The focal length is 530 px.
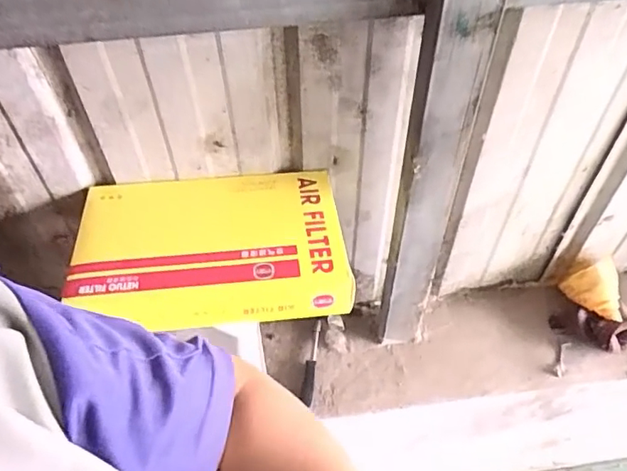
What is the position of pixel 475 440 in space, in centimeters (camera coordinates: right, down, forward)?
(30.2, 38.0, 98.3)

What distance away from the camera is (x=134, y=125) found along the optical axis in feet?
1.875

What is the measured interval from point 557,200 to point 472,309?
0.240 metres

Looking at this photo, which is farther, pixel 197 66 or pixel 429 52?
pixel 197 66

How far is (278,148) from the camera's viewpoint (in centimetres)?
61.7

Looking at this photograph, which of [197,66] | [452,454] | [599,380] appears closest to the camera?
[197,66]

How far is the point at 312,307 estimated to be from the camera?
54.7cm

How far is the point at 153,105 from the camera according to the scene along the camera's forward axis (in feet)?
1.829

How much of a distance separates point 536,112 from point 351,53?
245 millimetres

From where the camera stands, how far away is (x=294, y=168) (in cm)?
64.4

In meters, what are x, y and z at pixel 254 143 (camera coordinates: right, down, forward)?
(-0.068, -0.105, 0.604)

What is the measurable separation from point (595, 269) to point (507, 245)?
131 millimetres

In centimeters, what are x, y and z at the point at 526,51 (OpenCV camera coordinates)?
(21.6, -18.6, 53.6)

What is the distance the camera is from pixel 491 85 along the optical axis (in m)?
0.568

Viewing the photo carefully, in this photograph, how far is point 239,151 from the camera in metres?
0.609

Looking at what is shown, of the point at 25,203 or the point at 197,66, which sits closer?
the point at 197,66

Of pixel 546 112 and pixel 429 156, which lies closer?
pixel 429 156

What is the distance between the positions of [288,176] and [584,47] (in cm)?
35.0

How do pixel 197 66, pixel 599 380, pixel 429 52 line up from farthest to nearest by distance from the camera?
1. pixel 599 380
2. pixel 197 66
3. pixel 429 52

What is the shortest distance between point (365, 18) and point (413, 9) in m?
0.044

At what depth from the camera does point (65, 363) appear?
23.4 cm

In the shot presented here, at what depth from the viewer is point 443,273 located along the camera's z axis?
85.9cm

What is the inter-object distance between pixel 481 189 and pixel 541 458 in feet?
2.576
